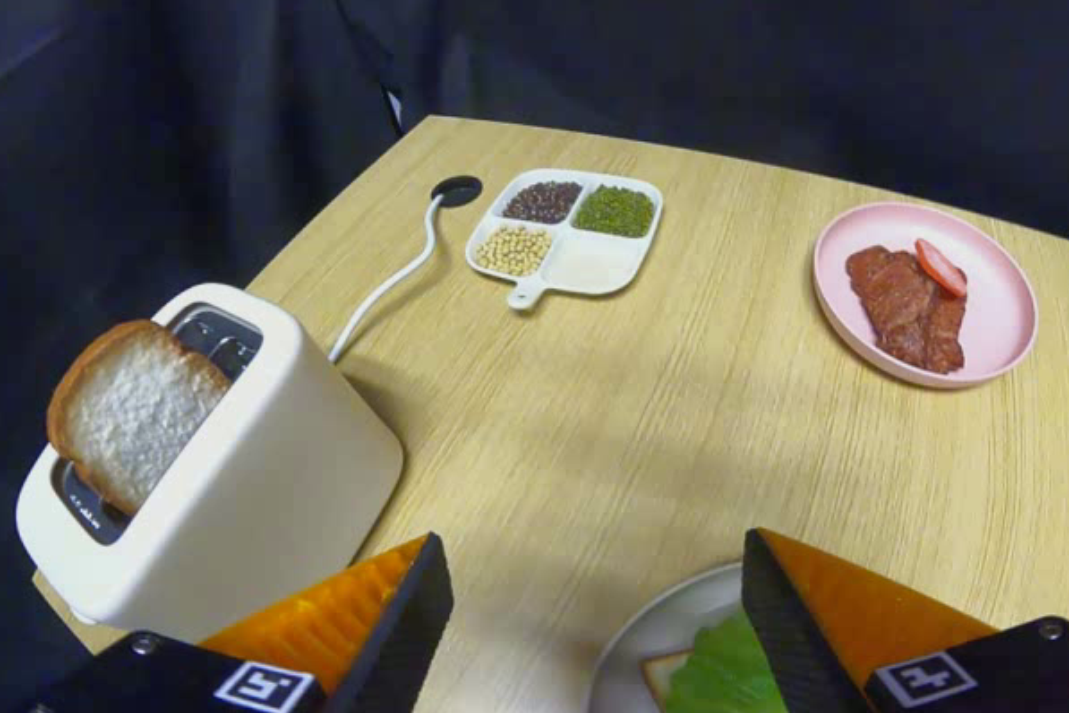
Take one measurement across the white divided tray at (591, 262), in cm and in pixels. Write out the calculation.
Real size ≈ 16.5 cm
Opposite edges: (470, 239), (654, 239)
Size in the image = 654 − 470 = 184 px
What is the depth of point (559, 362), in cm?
42.8
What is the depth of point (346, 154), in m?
0.899
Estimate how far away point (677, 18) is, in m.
0.594
